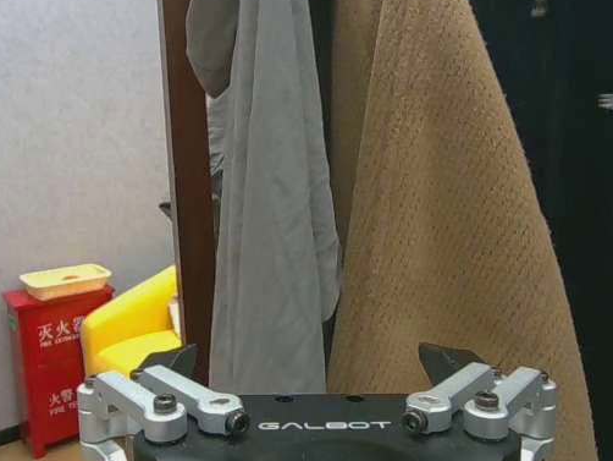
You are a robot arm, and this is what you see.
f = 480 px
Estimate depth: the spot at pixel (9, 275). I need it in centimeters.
175.3 centimeters
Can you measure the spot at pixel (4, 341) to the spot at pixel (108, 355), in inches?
17.1 inches
